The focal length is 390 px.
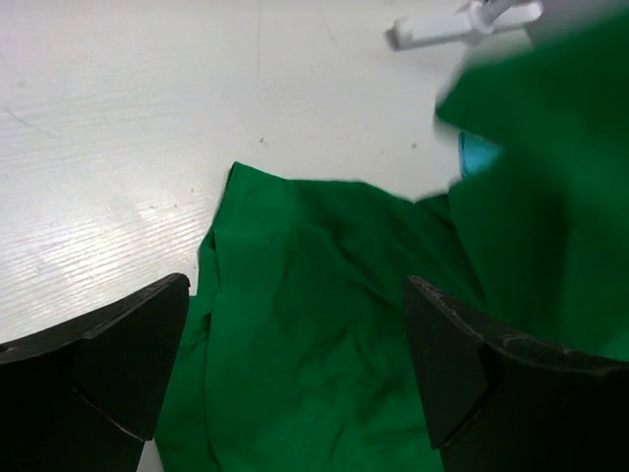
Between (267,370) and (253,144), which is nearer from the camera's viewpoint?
(267,370)

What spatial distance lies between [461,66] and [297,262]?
0.419 metres

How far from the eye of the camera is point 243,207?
34.9cm

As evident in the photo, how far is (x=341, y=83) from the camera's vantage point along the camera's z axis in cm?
44.5

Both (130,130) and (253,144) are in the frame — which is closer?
(130,130)

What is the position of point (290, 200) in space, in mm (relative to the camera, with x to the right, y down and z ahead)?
(-16, -38, 374)

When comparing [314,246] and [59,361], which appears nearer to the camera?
[59,361]

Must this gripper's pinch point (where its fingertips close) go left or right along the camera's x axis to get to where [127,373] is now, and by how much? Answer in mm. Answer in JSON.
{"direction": "left", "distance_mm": 42}

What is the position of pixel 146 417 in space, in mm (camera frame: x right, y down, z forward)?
(-48, 53, 114)

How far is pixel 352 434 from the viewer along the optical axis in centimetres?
35.0

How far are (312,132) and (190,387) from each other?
27.3 centimetres

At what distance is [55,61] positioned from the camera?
0.995ft

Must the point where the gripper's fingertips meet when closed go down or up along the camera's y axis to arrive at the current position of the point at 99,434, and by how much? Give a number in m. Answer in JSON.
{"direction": "down", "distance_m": 0.028}

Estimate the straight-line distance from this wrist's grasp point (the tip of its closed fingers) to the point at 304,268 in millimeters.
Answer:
209

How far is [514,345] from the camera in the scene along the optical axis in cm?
8.0

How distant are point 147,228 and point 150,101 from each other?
11.3cm

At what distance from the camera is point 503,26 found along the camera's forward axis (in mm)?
616

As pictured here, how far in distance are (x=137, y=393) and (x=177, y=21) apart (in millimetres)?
364

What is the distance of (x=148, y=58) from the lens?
341 mm

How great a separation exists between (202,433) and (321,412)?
0.105m

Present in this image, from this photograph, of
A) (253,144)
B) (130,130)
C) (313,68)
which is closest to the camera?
(130,130)

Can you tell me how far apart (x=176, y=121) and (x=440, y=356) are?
0.313 m

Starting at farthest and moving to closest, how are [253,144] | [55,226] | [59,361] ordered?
[253,144] → [55,226] → [59,361]

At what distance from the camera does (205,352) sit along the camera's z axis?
30.2cm

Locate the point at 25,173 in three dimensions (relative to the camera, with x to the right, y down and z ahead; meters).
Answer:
(-0.207, -0.048, 0.279)

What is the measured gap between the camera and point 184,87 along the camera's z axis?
352 mm

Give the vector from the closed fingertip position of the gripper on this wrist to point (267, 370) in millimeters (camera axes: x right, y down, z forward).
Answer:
(-28, 93, 174)
